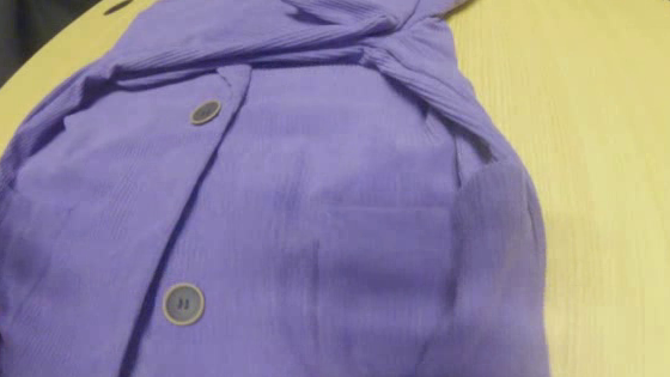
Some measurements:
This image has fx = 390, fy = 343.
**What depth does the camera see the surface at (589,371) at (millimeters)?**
121 mm

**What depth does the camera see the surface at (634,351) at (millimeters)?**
121 mm

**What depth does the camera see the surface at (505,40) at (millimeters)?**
284 mm

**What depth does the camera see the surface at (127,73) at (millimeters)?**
272 mm

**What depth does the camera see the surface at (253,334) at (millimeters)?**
149 mm

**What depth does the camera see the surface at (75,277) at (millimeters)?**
177 mm

